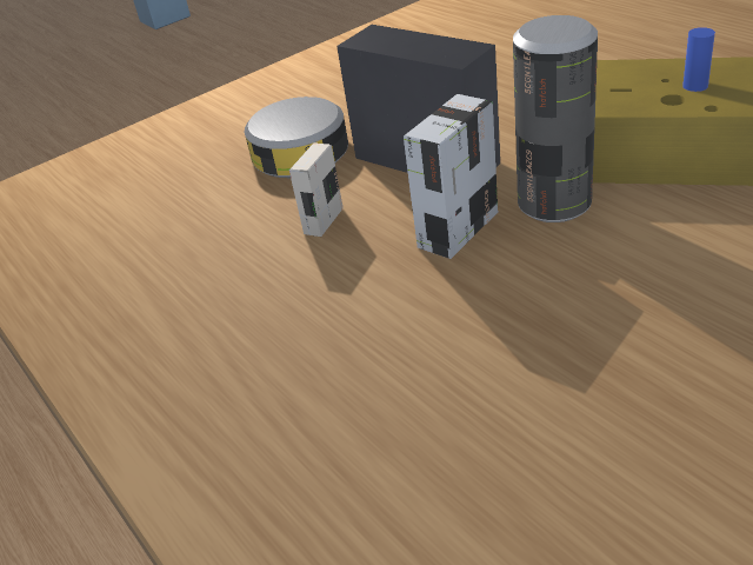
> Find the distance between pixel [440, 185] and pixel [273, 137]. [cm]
~19 cm
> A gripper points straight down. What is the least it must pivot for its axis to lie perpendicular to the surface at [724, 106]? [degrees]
~1 degree
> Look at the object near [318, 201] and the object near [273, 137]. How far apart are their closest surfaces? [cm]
~5 cm
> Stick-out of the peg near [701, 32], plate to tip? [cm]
~4 cm
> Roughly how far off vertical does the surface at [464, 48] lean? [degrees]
~90 degrees
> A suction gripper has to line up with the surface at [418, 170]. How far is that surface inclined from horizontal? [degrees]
~90 degrees
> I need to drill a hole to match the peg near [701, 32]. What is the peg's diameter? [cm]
~2 cm
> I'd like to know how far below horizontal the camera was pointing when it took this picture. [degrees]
~38 degrees
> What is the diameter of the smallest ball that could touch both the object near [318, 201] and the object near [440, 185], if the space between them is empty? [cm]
~8 cm
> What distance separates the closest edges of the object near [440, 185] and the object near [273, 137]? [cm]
~13 cm
